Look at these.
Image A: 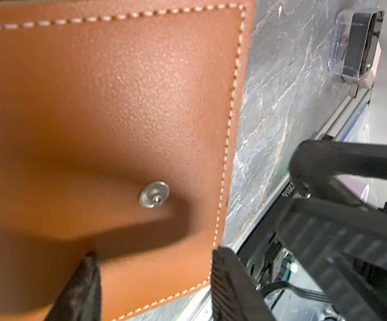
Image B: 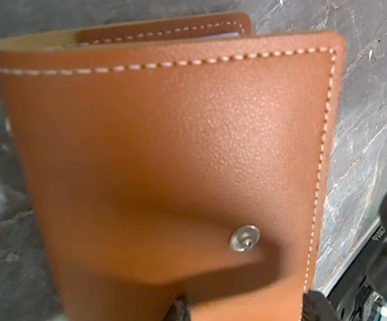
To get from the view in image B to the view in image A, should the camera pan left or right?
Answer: right
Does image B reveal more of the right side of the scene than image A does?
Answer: no
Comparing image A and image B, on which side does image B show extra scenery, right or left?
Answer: left
